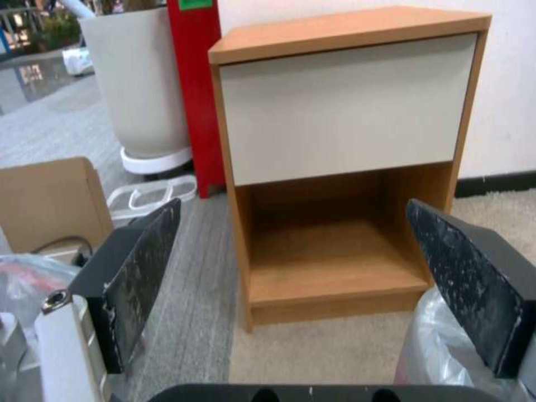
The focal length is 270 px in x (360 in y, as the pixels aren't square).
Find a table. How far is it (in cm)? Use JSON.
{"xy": [345, 112], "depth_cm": 41.1}
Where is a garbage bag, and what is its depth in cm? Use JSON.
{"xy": [441, 345], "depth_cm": 23.1}
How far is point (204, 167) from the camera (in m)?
0.986
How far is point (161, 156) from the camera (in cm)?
105.8
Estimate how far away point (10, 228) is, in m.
0.814
